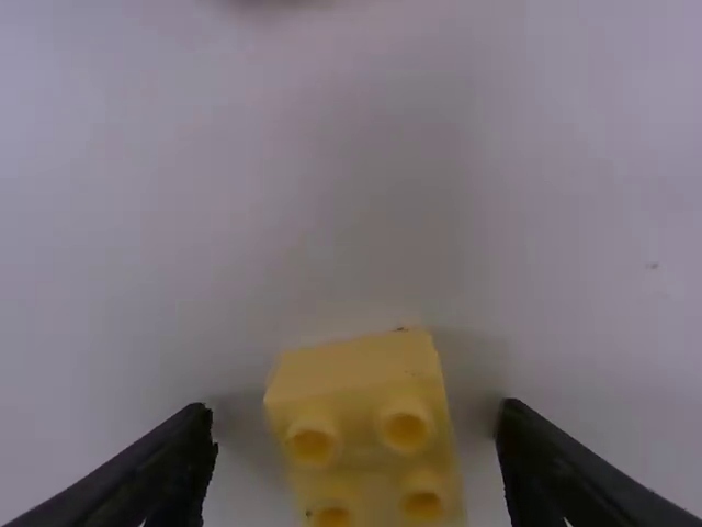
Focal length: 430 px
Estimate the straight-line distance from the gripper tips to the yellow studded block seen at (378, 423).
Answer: About 0.9 inches.
